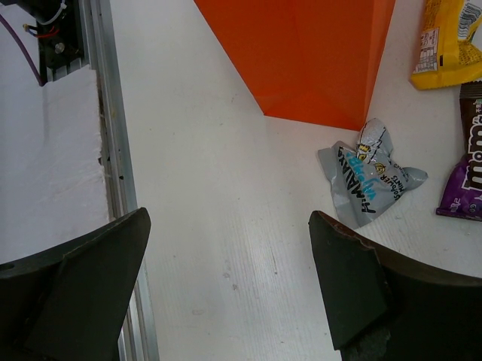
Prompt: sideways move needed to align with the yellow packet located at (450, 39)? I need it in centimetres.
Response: right: 19.5 cm

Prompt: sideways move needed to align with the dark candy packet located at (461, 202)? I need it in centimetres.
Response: right: 19.9 cm

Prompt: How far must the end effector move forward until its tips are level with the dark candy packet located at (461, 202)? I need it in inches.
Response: 2.7 in

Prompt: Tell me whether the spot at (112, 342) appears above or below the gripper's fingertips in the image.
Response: below

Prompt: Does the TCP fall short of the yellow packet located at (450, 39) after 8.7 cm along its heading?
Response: yep

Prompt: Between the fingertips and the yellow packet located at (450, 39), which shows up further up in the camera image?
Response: the yellow packet located at (450, 39)

